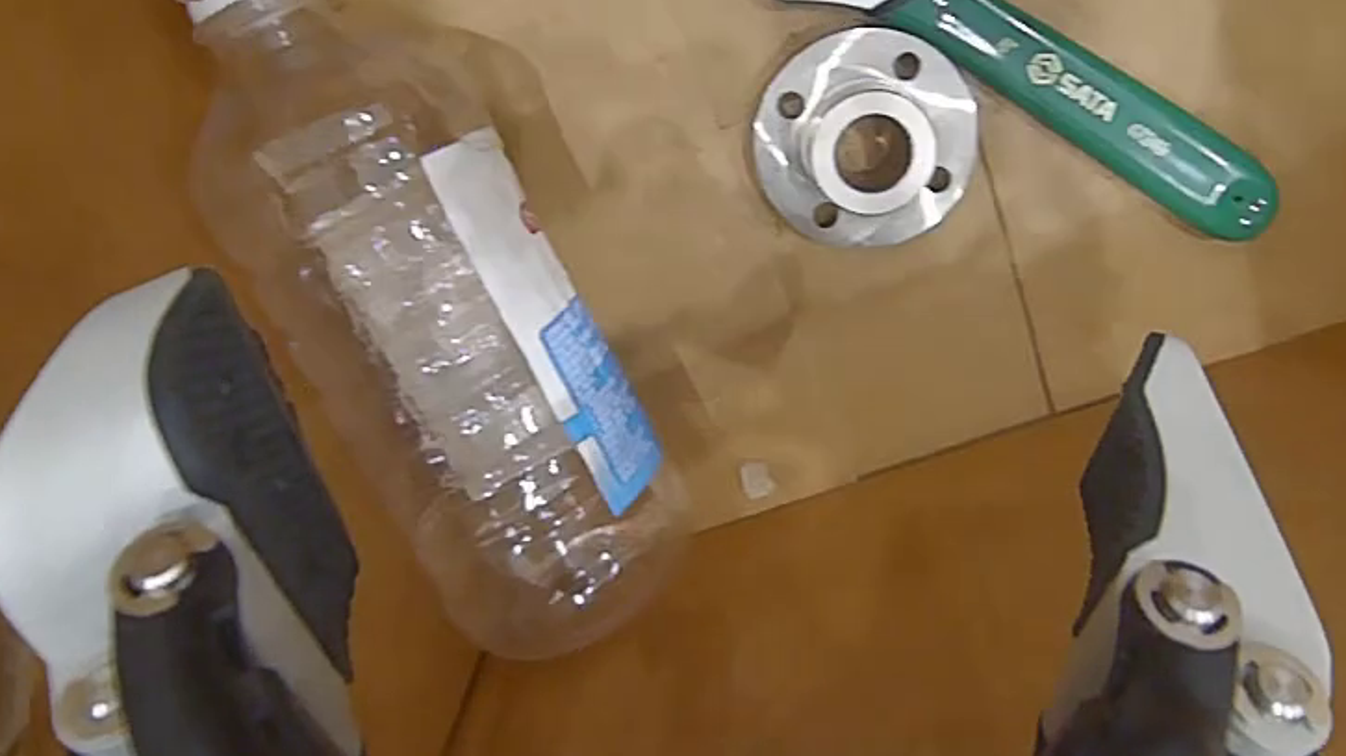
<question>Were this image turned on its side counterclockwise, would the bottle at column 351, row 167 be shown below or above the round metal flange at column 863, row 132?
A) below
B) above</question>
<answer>A</answer>
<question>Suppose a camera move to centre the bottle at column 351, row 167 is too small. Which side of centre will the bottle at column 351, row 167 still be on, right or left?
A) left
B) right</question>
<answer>A</answer>
